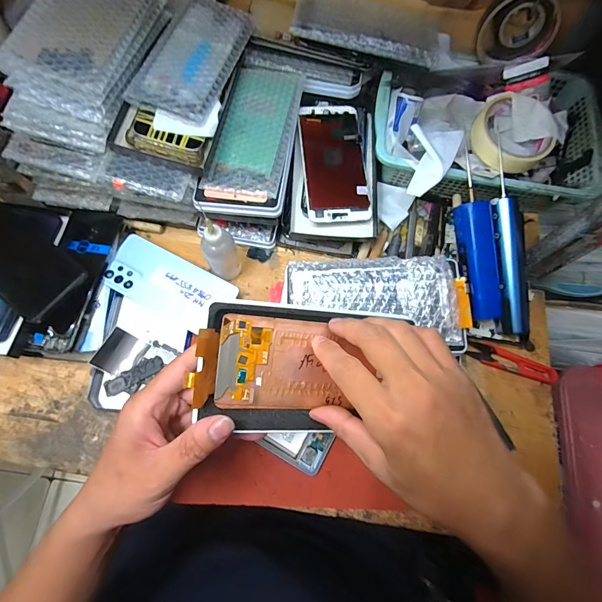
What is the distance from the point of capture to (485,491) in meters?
0.201

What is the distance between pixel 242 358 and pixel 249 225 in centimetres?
21.8

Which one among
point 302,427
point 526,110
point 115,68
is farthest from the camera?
point 526,110

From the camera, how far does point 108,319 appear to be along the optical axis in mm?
398

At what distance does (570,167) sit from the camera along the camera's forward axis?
0.434 metres

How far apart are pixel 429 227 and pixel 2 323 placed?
1.662ft

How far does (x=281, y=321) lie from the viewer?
0.907ft

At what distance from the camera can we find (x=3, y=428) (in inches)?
14.42

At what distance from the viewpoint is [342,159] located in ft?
1.363

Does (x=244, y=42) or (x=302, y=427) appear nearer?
(x=302, y=427)

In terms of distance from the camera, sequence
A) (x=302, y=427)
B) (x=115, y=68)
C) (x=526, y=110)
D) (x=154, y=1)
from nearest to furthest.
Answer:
(x=302, y=427) < (x=115, y=68) < (x=154, y=1) < (x=526, y=110)

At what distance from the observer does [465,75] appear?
1.385 ft

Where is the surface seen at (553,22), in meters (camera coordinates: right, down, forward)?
(0.279, -0.307, 0.379)

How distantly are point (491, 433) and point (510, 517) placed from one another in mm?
45

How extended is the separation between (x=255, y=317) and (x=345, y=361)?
0.082 metres

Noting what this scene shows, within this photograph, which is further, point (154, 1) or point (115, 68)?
point (154, 1)

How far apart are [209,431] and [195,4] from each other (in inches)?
17.95

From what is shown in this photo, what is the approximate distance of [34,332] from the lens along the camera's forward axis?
14.73 inches

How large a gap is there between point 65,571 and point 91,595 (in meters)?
0.041

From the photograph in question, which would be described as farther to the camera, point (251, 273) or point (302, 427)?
point (251, 273)

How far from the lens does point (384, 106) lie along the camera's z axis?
1.368 ft

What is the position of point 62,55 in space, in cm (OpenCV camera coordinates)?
(-21.9, -22.6, 31.6)

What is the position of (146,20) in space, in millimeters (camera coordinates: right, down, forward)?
(-162, -294, 361)
